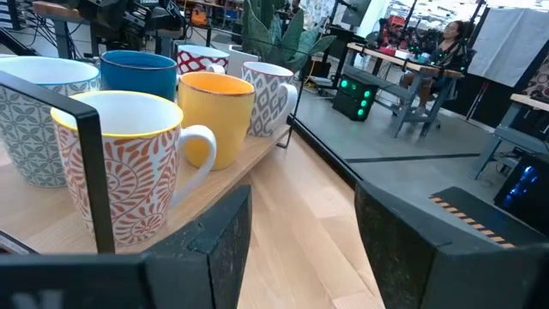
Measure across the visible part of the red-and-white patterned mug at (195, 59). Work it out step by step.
Real size ≈ 7.7 cm
Edges: (177, 59), (228, 59)
Apparent size = 228 - 177 = 51 px
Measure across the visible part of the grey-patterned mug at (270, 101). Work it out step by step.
Real size ≈ 10.8 cm
Edges: (267, 64), (274, 129)
Apparent size = √((274 - 267)² + (129 - 64)²) = 65 px
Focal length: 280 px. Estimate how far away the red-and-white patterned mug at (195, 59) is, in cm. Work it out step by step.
Distance = focal length × real size / apparent size = 280 × 7.7 / 51 = 42.3 cm
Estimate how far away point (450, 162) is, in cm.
270.0
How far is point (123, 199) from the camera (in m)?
0.21
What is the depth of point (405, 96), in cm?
290.7
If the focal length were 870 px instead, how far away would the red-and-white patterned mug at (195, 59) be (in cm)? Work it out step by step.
Distance = focal length × real size / apparent size = 870 × 7.7 / 51 = 131.4 cm
